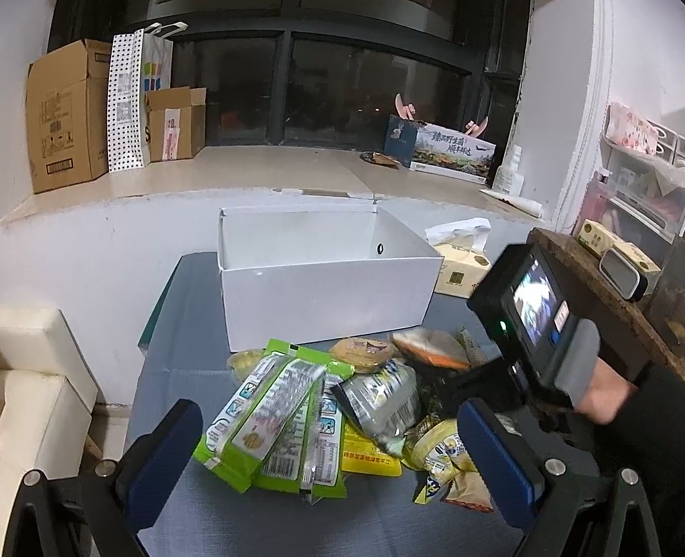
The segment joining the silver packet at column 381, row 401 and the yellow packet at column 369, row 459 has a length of 6 cm.
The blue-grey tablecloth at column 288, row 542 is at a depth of 19 cm.
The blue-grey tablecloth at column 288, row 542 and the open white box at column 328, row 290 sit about 28 cm from each other.
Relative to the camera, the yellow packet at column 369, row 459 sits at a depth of 26 cm.
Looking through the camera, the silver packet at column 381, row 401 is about 26 cm away.
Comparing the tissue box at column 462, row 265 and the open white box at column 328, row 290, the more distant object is the tissue box.
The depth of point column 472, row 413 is 10 cm.
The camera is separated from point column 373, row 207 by 56 cm.
